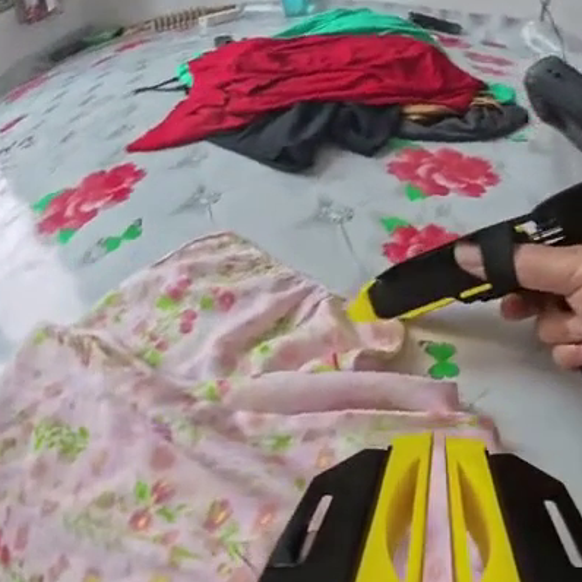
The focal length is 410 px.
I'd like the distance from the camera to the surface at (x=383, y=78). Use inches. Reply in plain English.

The camera is 21.8 inches from the surface at (x=383, y=78).

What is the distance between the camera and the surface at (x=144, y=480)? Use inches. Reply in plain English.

Roughly 8.3 inches.

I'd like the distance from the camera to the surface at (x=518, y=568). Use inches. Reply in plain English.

It's about 2.2 inches away.

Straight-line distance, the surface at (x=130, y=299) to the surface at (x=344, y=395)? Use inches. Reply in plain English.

About 7.9 inches apart.

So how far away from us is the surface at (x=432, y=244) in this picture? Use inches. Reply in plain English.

13.5 inches, roughly.

